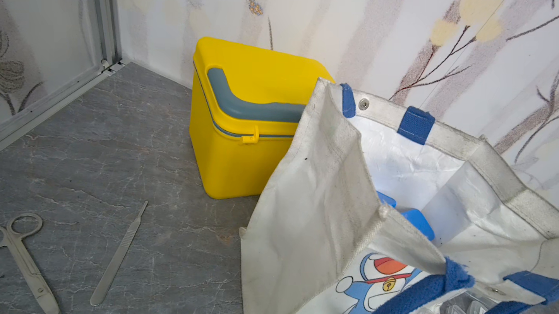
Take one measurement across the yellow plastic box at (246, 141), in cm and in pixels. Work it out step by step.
Physical span ≈ 20.1 cm
Endpoints: (235, 196), (267, 50)
Span in the image = sqrt((267 - 235)^2 + (196 - 50)^2) = 149 px
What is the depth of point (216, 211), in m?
0.364
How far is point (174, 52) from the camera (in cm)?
49.3
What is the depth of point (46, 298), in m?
0.238
